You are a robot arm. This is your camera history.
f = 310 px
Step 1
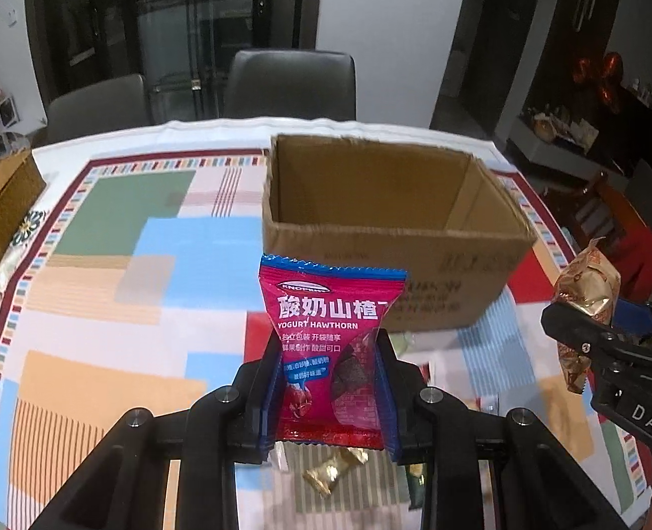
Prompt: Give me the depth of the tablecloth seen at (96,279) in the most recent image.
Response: 0.331m

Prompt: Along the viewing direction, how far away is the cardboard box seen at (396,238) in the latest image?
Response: 0.211m

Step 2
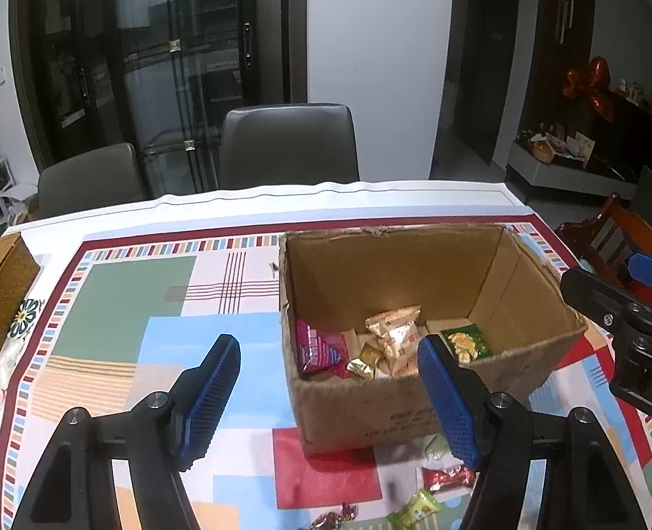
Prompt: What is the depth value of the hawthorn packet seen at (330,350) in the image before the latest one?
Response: 0.100m

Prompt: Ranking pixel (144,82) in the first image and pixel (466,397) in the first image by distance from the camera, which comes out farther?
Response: pixel (144,82) in the first image

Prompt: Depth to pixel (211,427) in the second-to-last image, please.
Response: 0.062m

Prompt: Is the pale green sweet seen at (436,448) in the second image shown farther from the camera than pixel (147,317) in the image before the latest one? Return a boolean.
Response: false

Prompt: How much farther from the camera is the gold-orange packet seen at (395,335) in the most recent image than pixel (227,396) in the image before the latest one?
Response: 0.242m

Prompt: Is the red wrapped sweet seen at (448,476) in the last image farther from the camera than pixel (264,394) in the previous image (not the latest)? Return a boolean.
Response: true

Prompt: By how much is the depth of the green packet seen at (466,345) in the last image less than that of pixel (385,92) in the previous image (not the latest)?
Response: 0.917m

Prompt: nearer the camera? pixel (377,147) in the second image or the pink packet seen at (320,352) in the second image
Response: the pink packet seen at (320,352) in the second image

